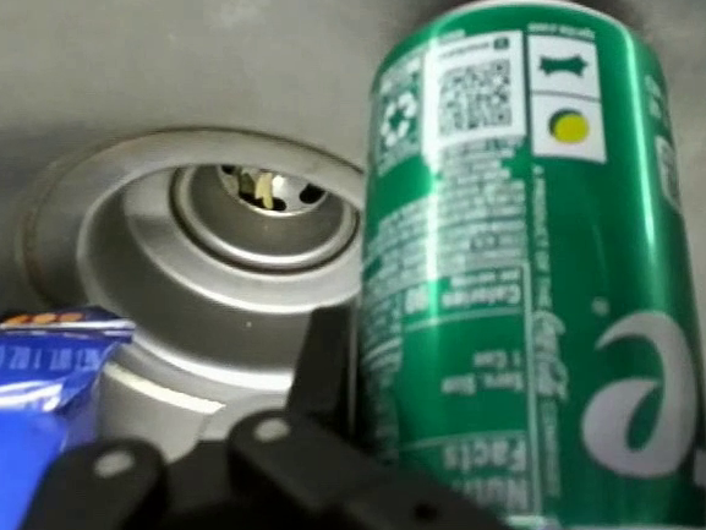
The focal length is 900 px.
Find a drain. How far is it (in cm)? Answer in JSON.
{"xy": [181, 240], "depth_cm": 22.2}
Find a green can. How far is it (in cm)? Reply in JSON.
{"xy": [530, 332], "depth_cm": 13.0}
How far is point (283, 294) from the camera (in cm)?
23.3
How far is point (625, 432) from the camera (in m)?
0.126
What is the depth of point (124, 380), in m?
0.232
